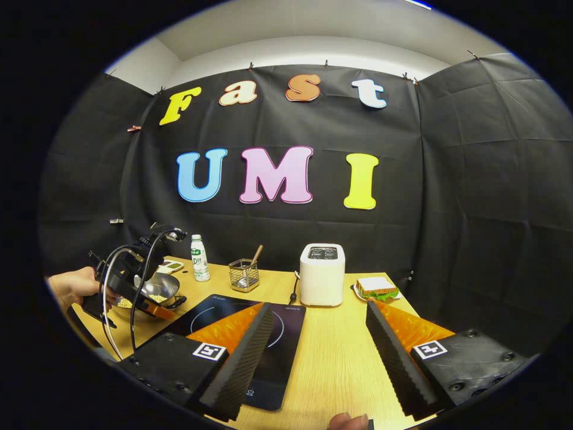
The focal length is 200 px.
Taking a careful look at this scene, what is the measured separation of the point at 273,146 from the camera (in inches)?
37.43

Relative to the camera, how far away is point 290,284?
0.685m

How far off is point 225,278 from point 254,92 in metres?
1.165

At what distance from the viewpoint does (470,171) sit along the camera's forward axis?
1.803 ft

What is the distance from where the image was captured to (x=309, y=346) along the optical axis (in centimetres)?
31.4

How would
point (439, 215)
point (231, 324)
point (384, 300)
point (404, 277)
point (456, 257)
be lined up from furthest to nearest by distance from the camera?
point (404, 277), point (439, 215), point (456, 257), point (384, 300), point (231, 324)

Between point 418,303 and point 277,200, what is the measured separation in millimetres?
1026

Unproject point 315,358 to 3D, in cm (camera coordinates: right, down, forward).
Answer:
(3.9, 31.5, 27.3)

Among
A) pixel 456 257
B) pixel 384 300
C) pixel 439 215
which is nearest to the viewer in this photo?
pixel 384 300

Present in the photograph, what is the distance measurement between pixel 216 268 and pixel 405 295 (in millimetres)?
1078

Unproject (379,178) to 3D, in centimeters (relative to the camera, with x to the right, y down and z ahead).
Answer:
(47.2, -22.0, 88.8)

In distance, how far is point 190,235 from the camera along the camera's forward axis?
99.2cm

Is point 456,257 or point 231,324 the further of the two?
point 456,257

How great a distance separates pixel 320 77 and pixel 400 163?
806 millimetres

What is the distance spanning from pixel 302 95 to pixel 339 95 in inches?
8.49

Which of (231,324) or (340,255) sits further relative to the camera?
(340,255)

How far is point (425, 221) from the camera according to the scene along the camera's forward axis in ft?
2.789

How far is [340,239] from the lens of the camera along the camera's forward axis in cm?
93.1

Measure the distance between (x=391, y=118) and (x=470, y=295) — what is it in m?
1.160

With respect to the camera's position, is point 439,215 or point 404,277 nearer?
point 439,215

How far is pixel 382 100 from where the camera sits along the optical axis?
86.7 centimetres

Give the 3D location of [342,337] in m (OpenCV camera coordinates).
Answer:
(0.112, 0.313, 0.335)

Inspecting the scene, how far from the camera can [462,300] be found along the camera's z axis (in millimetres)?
519
